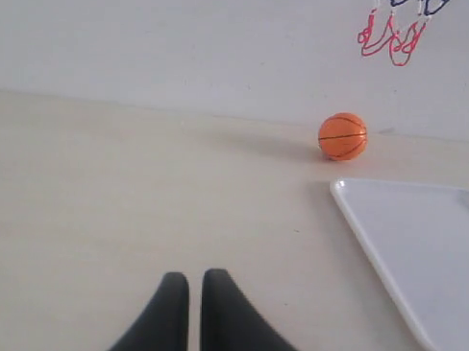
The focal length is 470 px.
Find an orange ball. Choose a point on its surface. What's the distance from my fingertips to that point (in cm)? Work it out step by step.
Where the fingertips would meet: pixel (201, 326), depth ≈ 12.0 cm
Orange ball: pixel (343, 134), depth ≈ 59.6 cm
Ahead = object depth - fingertip depth = 59.6 - 12.0 = 47.6 cm
Right of the fingertips ≈ 18.5 cm
Down from the fingertips ≈ -11.4 cm
Total distance = √(ahead² + right² + down²) = √(47.6² + 18.5² + (-11.4)²) = 52.3 cm
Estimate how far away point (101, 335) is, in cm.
33.5
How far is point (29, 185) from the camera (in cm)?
47.9
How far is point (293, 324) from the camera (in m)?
0.367
